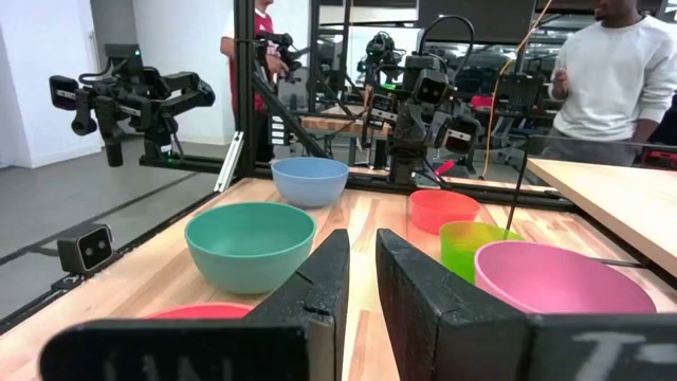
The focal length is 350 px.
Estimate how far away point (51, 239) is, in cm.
211.5
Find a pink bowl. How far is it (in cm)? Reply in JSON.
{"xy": [548, 280], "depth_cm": 39.3}
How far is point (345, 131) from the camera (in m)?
1.79
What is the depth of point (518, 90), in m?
3.50
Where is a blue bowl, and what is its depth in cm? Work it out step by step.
Position in the image: (309, 189)
Opposite edges: (275, 182), (346, 182)
Size in pixels = 346 - 275 = 71 px
Real size: about 12.7 cm
Depth = focal length * real size / size in pixels = 350 * 12.7 / 71 = 62.6 cm
